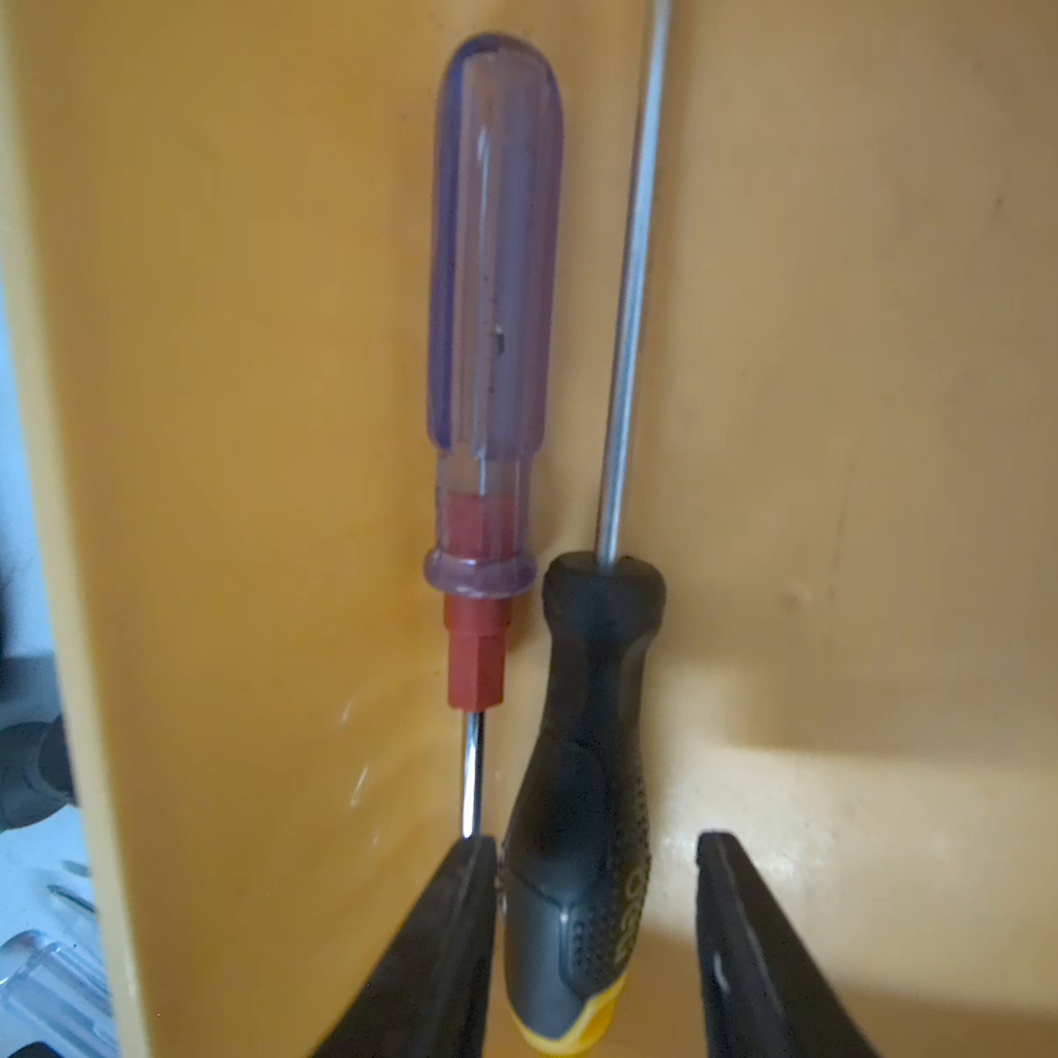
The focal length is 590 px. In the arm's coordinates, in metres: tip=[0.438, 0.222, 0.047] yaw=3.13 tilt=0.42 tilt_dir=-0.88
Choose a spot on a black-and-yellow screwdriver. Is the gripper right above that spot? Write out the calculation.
Black-and-yellow screwdriver: pixel (597, 734)
Spot straight below the gripper: (602, 854)
Offset right in the picture ≈ -0.001 m
Offset up in the picture ≈ 0.018 m
Picture right, in the arm's axes = (cos(yaw), sin(yaw)) = (cos(3.13), sin(3.13)) = (-1.000, 0.012)
Picture up, in the arm's axes = (-sin(yaw), cos(yaw)) = (-0.012, -1.000)
Move = offset right · picture right + offset up · picture up = -0.001 · (-1.000, 0.012) + 0.018 · (-0.012, -1.000) = (0.001, -0.018) m
New position = tip + move = (0.438, 0.222) + (0.001, -0.018) = (0.439, 0.204) m
Length of the move = √(0.001² + (-0.018)²) = 0.018 m
Lined up (within 0.02 m)? 0.018 < 0.02, so yes
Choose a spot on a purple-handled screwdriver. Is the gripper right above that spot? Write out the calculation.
Purple-handled screwdriver: pixel (495, 273)
Spot straight below the gripper: (602, 854)
Offset right in the picture ≈ -0.018 m
Offset up in the picture ≈ 0.087 m
Picture right, in the arm's axes = (cos(yaw), sin(yaw)) = (cos(3.13), sin(3.13)) = (-1.000, 0.012)
Picture up, in the arm's axes = (-sin(yaw), cos(yaw)) = (-0.012, -1.000)
Move = offset right · picture right + offset up · picture up = -0.018 · (-1.000, 0.012) + 0.087 · (-0.012, -1.000) = (0.017, -0.087) m
New position = tip + move = (0.438, 0.222) + (0.017, -0.087) = (0.455, 0.135) m
Length of the move = √(0.017² + (-0.087)²) = 0.089 m
Lined up (within 0.02 m)? 0.089 ≥ 0.02, so no
